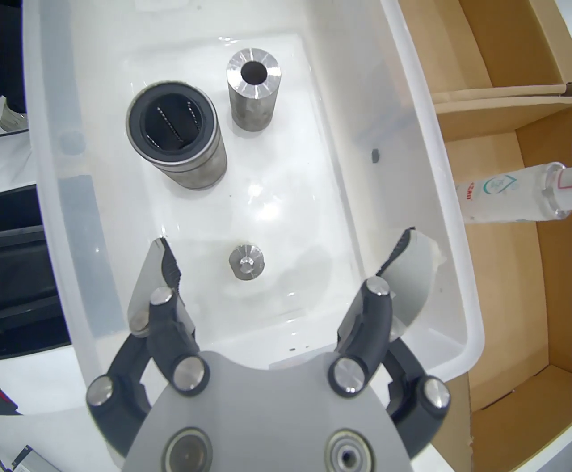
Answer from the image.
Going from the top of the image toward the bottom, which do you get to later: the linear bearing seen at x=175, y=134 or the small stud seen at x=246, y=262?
the small stud
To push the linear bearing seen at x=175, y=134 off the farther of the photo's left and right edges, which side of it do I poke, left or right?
left
